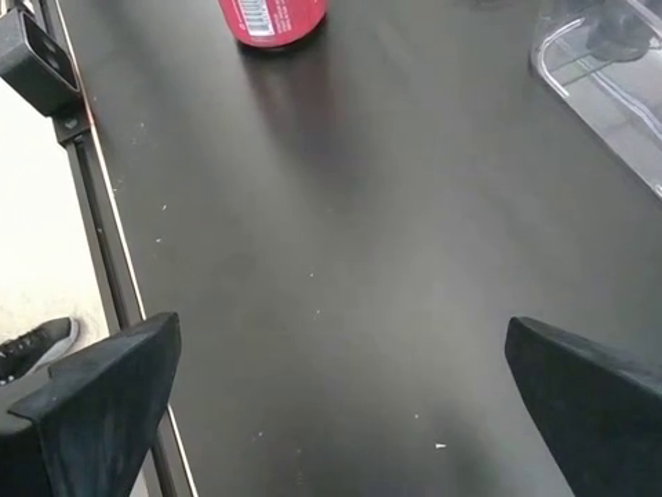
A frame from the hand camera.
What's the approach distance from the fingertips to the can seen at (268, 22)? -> Around 20.0cm.
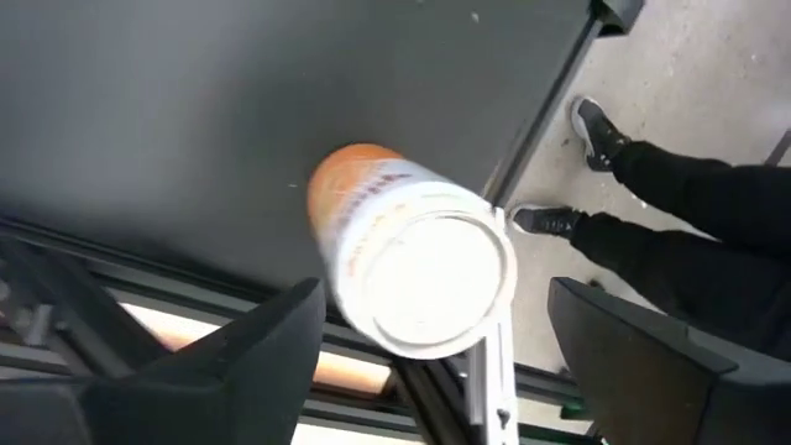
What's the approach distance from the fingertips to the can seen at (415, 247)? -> Around 2.3cm.
